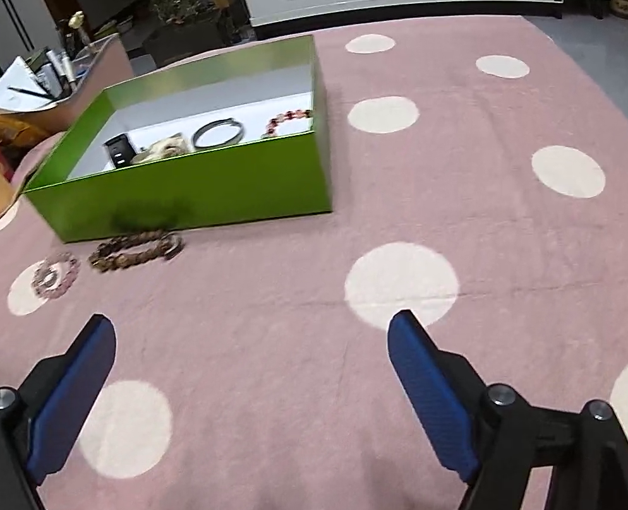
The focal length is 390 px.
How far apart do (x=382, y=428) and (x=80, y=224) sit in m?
0.307

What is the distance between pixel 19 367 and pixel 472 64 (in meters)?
0.584

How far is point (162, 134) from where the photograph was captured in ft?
1.437

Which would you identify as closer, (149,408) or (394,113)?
(149,408)

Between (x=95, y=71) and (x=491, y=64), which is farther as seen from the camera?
(x=95, y=71)

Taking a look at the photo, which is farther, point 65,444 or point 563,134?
point 563,134

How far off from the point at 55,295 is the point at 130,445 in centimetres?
17.2

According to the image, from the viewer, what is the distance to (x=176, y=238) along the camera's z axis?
1.030ft

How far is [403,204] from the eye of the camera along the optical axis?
0.295 metres

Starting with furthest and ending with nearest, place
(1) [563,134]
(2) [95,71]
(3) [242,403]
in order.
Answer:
(2) [95,71] > (1) [563,134] > (3) [242,403]

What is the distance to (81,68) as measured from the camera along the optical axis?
20.88 inches

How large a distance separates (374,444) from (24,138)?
631 mm

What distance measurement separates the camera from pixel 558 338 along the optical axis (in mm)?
201

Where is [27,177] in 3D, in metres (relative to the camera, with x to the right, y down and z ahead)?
(-0.410, -0.105, 0.442)

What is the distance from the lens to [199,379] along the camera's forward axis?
0.754ft

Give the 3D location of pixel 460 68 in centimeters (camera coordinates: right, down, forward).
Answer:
(18.9, -22.0, 41.5)

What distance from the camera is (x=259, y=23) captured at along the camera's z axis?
5.594 ft

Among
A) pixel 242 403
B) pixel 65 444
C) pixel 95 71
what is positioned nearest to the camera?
pixel 65 444

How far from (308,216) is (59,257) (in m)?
0.251

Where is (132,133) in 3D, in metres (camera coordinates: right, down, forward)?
(-0.238, -0.159, 0.457)

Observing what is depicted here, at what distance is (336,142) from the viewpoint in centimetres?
36.1

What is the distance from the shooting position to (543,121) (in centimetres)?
32.6

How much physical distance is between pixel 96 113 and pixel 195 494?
1.403 feet
